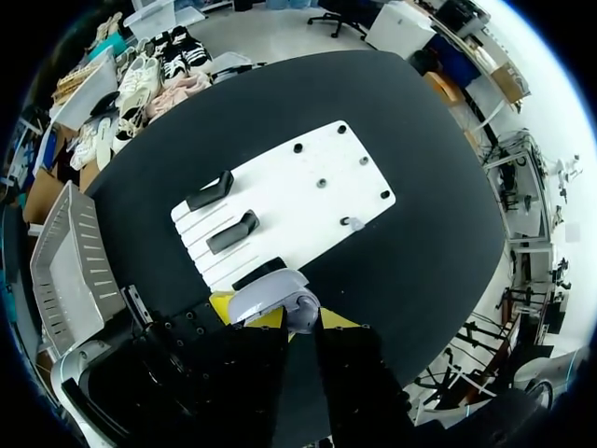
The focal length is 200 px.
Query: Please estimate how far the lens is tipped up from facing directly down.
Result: approx. 10 deg
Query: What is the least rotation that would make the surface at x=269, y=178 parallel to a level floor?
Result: approx. 0 deg
